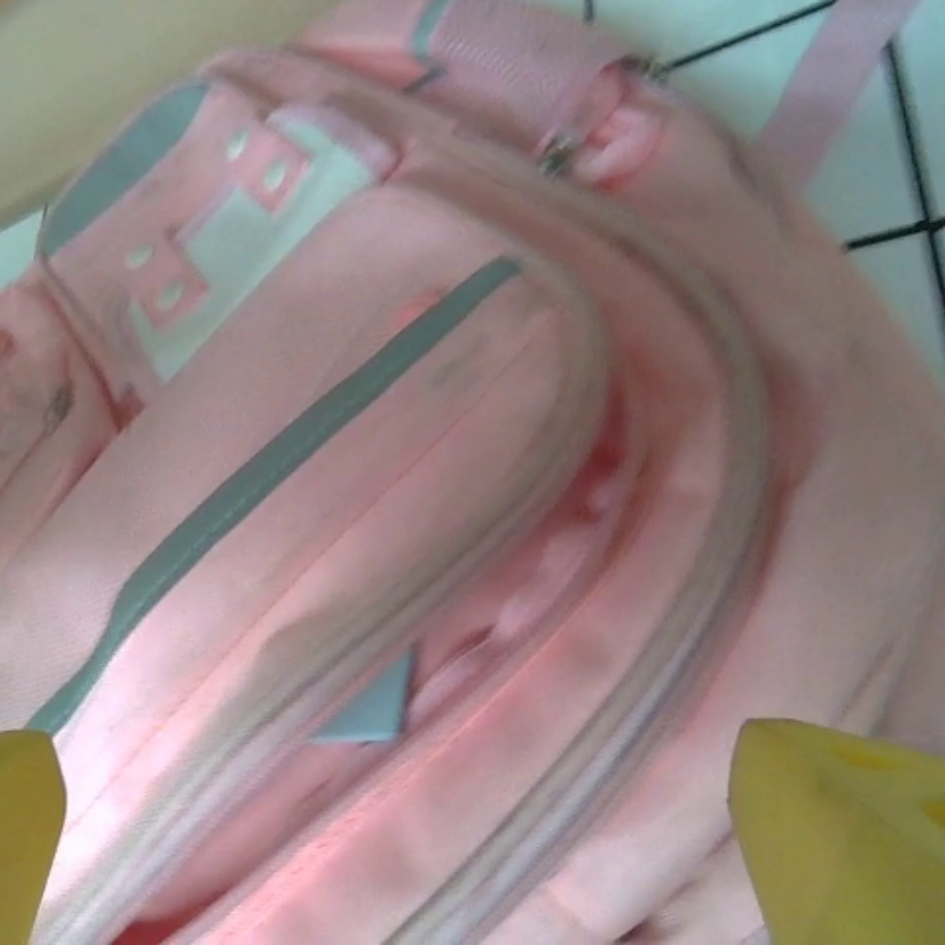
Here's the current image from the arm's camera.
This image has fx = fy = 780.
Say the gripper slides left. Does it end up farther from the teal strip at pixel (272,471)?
No.
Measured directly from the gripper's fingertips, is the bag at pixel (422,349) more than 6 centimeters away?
Yes.
